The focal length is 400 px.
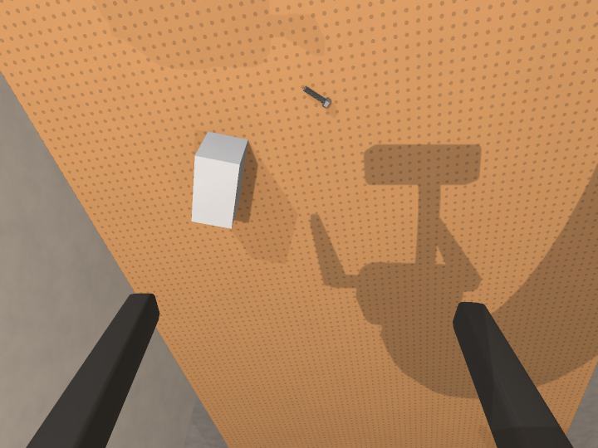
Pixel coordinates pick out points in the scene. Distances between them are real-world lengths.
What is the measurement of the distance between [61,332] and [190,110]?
70.3 cm

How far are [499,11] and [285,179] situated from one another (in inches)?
8.43

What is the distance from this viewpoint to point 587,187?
0.372 m

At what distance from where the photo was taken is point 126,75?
1.075 ft

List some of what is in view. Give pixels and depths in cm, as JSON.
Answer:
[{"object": "block", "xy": [218, 179], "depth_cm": 32.9}, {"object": "bolt", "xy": [317, 96], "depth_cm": 32.6}]

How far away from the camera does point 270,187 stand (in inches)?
15.20

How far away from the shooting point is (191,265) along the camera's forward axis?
0.452 metres

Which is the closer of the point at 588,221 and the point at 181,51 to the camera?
the point at 181,51

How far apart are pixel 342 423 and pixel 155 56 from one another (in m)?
0.594

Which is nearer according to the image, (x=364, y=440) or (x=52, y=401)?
(x=364, y=440)

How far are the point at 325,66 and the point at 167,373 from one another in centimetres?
116.1

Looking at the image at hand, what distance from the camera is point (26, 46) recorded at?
317mm

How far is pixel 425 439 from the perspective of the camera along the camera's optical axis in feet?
2.195

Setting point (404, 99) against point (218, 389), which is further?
point (218, 389)

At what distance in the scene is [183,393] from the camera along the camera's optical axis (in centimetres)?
131.0

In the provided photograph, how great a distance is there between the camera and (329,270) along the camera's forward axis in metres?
0.449

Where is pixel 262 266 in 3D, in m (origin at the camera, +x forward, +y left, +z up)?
(0.449, 0.042, -0.048)

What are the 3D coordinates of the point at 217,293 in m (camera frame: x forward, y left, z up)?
(0.478, 0.098, -0.083)
